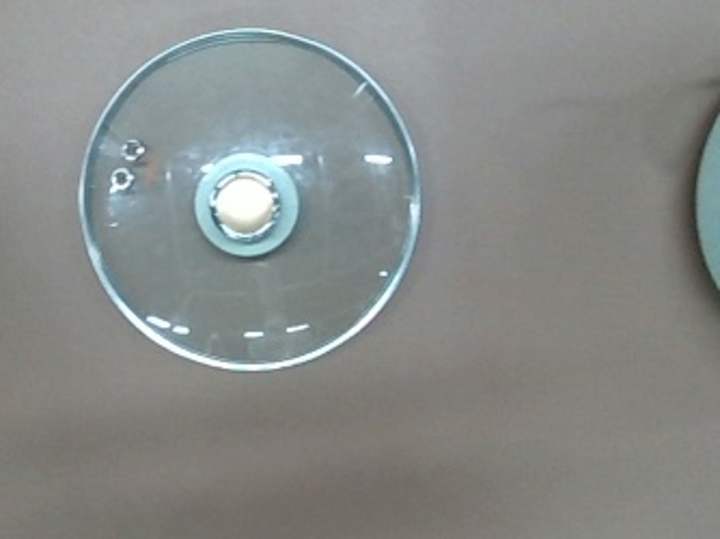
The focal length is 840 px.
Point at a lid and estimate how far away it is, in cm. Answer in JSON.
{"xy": [248, 184], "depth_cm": 55.3}
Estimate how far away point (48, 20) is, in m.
0.579
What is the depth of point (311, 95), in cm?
58.4
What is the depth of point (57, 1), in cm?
57.8
